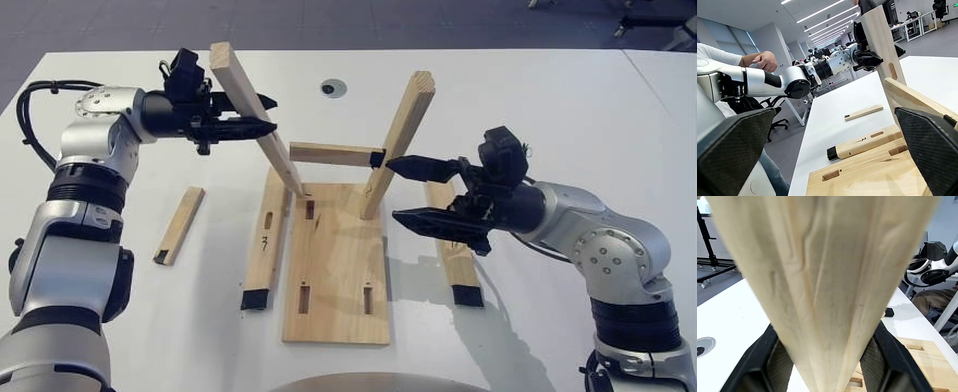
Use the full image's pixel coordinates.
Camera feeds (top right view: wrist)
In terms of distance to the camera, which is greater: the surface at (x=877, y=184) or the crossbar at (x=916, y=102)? the surface at (x=877, y=184)
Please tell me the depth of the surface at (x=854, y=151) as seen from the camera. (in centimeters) 27.6 centimeters
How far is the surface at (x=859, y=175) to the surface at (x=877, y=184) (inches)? 1.3 inches
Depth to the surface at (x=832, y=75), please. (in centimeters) 36.7 centimeters
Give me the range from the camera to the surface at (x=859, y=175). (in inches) 8.5 inches
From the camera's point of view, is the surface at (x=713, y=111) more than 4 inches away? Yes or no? yes
